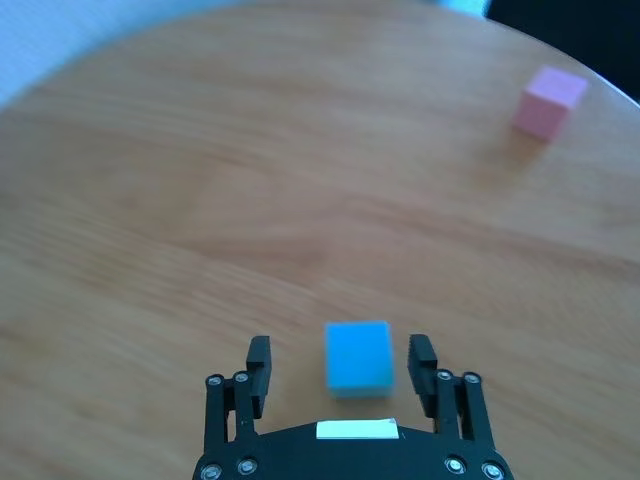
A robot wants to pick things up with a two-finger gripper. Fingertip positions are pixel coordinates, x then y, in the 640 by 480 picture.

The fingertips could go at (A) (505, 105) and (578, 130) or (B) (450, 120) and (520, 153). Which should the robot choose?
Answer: A

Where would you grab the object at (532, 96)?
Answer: [[507, 100], [582, 127]]

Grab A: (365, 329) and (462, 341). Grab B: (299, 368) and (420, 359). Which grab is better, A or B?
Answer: B

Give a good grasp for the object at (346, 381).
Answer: [[309, 366], [411, 364]]

